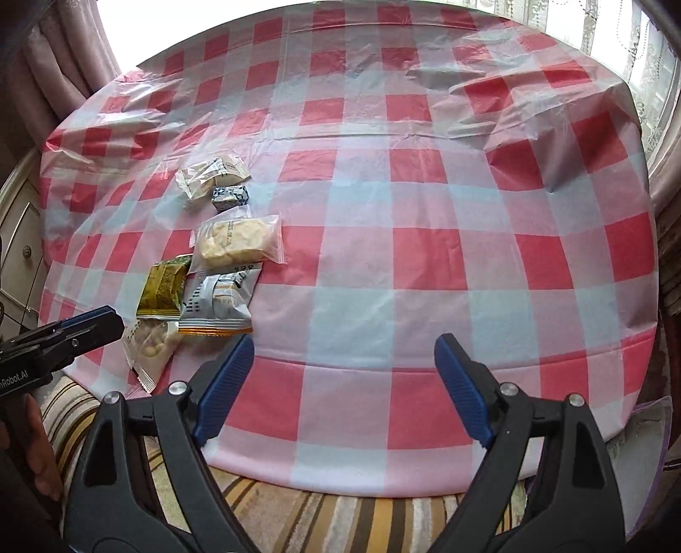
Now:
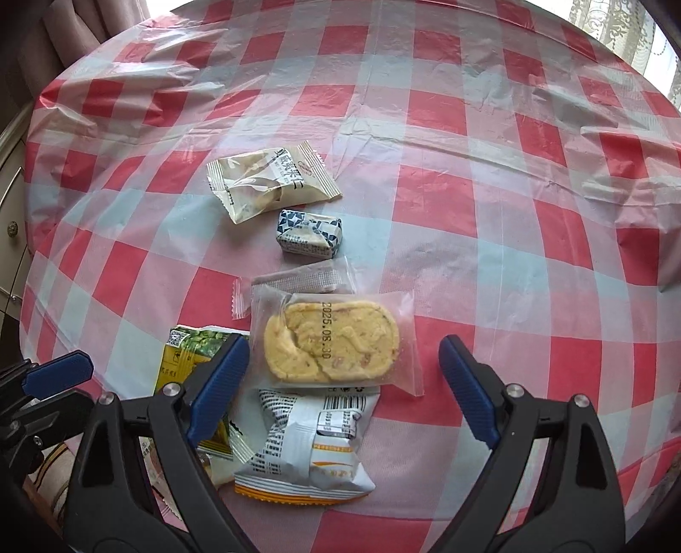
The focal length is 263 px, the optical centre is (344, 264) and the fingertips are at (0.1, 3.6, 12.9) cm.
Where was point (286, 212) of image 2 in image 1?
[217, 189]
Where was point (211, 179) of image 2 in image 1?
[178, 181]
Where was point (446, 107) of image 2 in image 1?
[329, 107]
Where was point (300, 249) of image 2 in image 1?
[224, 205]
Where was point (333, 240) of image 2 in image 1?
[239, 196]
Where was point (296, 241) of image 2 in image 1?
[221, 201]
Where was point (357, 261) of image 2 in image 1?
[254, 205]
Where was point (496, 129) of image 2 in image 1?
[367, 111]
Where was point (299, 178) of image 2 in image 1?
[225, 170]
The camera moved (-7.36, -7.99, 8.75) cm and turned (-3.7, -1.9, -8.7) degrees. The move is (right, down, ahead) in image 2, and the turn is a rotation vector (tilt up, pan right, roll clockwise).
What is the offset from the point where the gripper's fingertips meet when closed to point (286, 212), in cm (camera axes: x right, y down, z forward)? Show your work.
Match in image 1: (217, 189)
Lens distortion: too large to triangulate
Depth by eye ≈ 14.4 cm
Right of the camera = (x − centre x) × depth / focal length = (286 − 344) × 14.4 / 263 = -3.2 cm
Down from the camera = (y − centre y) × depth / focal length = (212 − 264) × 14.4 / 263 = -2.8 cm
From the fingertips = (right, down, depth) − fingertips = (-3.2, -2.8, 14.4) − (0.1, 3.6, 12.9) = (-3.3, -6.4, 1.5) cm
Between the fingers? no
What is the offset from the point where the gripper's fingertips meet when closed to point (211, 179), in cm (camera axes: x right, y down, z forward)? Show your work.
Match in image 1: (178, 181)
Lens distortion: too large to triangulate
Depth by eye ≈ 15.2 cm
Right of the camera ≈ -8.9 cm
Down from the camera ≈ -5.6 cm
From the fingertips = (right, down, depth) − fingertips = (-8.9, -5.6, 15.2) − (0.1, 3.6, 12.9) = (-9.0, -9.2, 2.3) cm
Between the fingers? no
